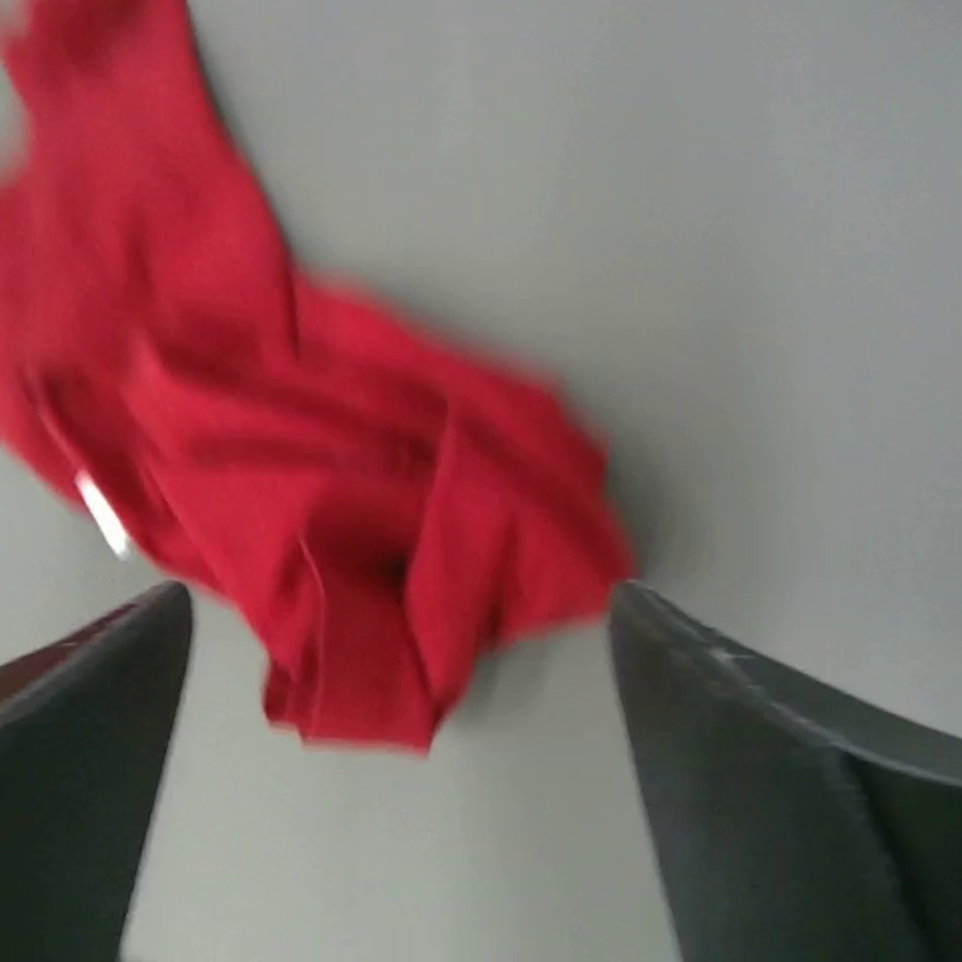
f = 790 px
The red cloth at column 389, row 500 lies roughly 13.9 cm from the fingertips.
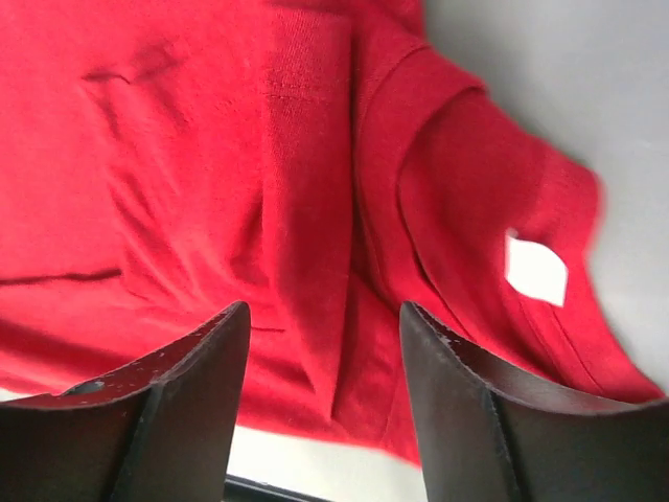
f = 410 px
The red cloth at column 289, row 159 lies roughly 5.5 cm from the fingertips.
